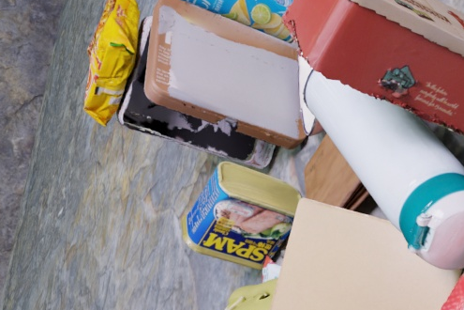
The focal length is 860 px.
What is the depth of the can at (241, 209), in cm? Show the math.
Opposite edges: (195, 202), (288, 236)
Real size ≈ 10.1 cm
Size in pixels = √((288 − 195)² + (236 − 202)²) = 99 px
Depth = focal length × real size ÷ size in pixels = 860 × 10.1 ÷ 99 = 87.7 cm
